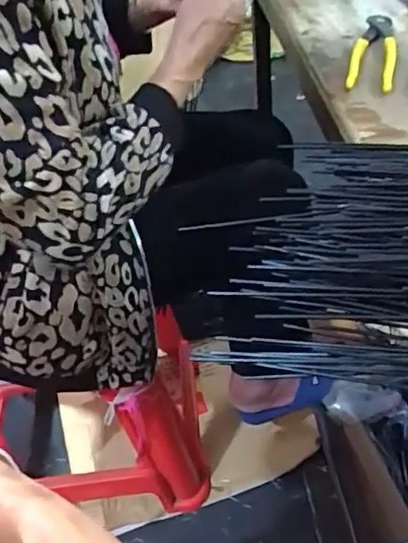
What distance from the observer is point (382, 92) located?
22.20 inches

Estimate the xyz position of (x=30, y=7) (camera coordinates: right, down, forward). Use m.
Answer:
(-0.134, -0.205, 0.454)

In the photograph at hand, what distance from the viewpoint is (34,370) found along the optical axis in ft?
2.173

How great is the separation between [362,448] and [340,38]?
599 millimetres

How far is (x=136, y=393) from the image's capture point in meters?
0.794

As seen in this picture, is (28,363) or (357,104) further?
(28,363)

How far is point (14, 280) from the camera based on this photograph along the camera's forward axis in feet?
1.962

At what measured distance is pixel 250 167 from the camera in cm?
72.2

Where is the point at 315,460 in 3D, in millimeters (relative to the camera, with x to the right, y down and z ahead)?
(216, 369, 1012)

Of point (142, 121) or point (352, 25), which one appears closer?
point (142, 121)

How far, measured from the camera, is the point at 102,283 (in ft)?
2.046

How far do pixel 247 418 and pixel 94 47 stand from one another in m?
0.671

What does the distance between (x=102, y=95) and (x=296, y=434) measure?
75.1 centimetres

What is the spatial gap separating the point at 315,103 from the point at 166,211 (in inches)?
10.07

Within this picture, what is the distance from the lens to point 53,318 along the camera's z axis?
2.048ft

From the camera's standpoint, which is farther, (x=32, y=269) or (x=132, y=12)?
(x=132, y=12)

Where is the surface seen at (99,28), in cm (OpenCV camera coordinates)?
(-10.1, -23.8, 56.6)

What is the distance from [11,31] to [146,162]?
0.508 feet

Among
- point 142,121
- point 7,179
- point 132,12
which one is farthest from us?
point 132,12

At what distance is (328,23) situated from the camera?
0.688 m

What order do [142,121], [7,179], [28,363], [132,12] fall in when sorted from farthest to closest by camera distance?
[132,12]
[28,363]
[142,121]
[7,179]

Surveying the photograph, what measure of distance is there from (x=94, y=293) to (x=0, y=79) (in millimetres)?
257

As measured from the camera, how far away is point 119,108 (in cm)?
55.0
